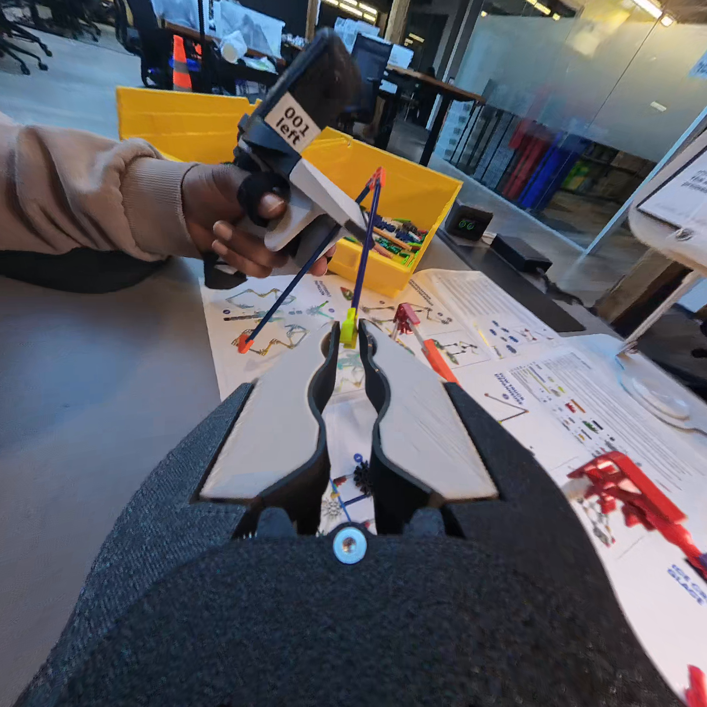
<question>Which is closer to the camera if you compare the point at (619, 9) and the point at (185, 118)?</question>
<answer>The point at (185, 118).</answer>
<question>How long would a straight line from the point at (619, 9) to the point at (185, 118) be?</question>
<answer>Roughly 204.2 inches.</answer>
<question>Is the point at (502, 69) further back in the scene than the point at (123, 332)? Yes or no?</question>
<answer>Yes.</answer>
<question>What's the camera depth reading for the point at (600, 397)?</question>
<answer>Roughly 13.3 inches.</answer>
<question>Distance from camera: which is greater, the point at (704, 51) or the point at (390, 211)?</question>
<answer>The point at (704, 51).</answer>
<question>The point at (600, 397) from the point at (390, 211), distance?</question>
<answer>Roughly 17.7 inches.</answer>
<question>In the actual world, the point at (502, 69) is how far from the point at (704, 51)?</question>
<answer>Roughly 94.7 inches.</answer>
